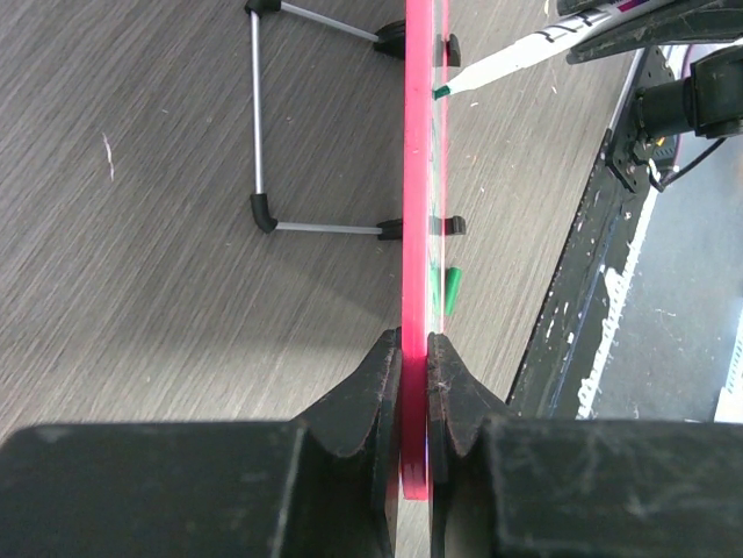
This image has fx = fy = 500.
Would you say the marker @ (541, 45) is left or right of the gripper?
right

Approach-axis distance from fingertips to the marker @ (541, 45), please. I need it in centimetres. Number only.
9.8

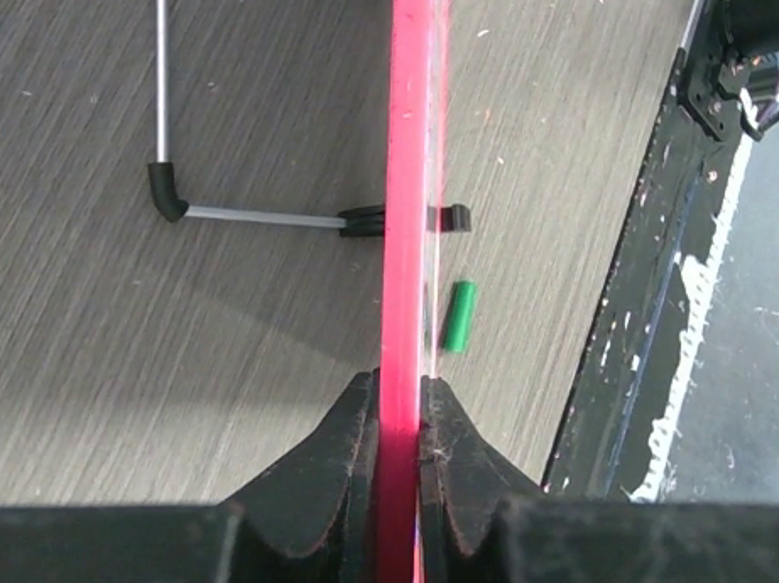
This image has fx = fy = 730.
Would you say the green marker @ (463, 291) is left or right of the gripper?
right

Approach-axis distance from fingertips to the green marker @ (463, 291), please. I need it in centimetres. Number only.
19.7

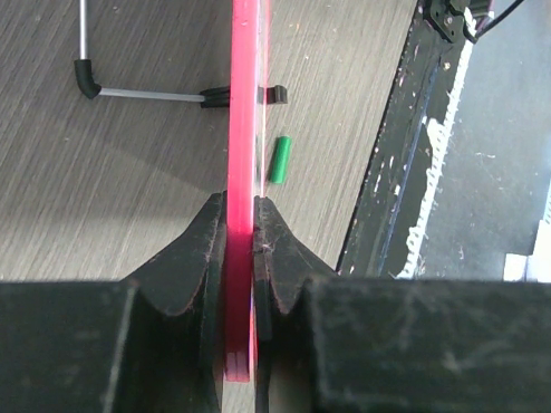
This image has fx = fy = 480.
Would you say the green marker @ (282, 144) is left or right of the gripper?
right

Approach-axis distance from fingertips to the green marker @ (282, 144), please. I need it in centimetres. Number only.
19.3

